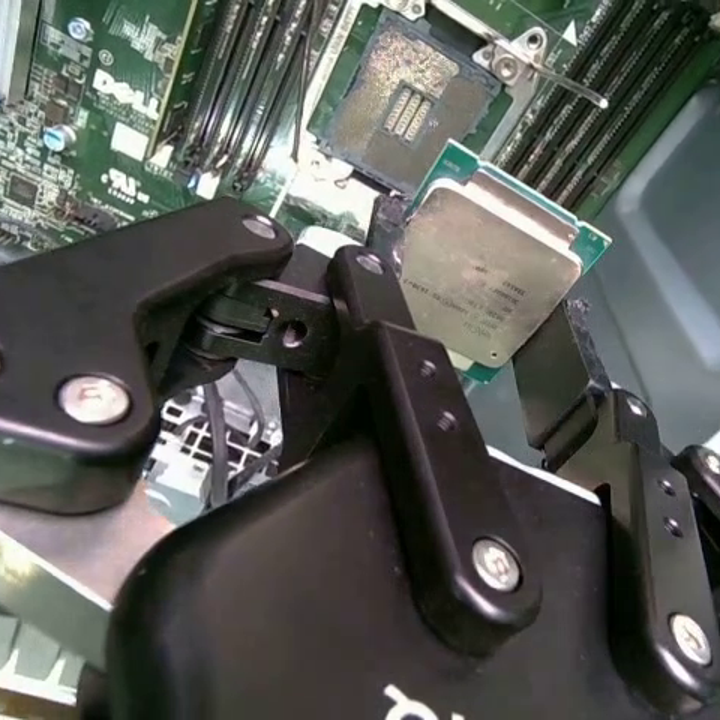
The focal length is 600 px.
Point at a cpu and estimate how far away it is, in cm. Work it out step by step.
Pixel: (491, 278)
Edge pixels: (407, 216), (553, 308)
Apparent size = √((553 − 407)² + (308 − 216)²) = 173 px
Real size ≈ 4.4 cm
Distance = focal length × real size ÷ apparent size = 600 × 4.4 ÷ 173 = 15.3 cm
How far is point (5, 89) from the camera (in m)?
0.225
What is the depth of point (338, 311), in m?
0.105
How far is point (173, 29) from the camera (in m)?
0.220
